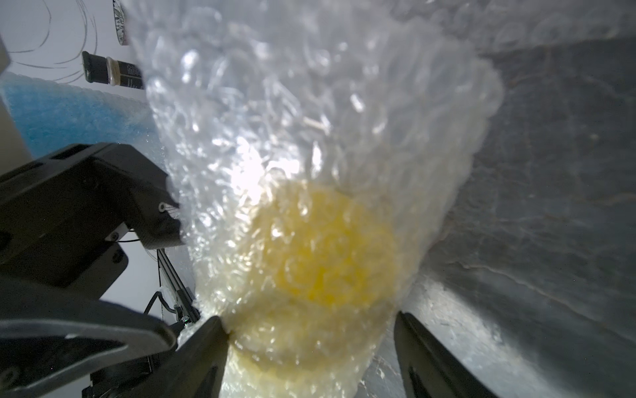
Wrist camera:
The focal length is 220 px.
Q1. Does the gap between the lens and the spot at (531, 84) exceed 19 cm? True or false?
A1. False.

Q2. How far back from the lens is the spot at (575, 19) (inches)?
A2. 2.8 in.

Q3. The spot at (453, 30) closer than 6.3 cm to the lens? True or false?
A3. False.

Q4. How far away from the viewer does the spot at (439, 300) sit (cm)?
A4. 11.1 cm.

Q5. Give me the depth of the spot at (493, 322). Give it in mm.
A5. 96 mm.

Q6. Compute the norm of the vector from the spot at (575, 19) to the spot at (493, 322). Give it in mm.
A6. 107 mm.

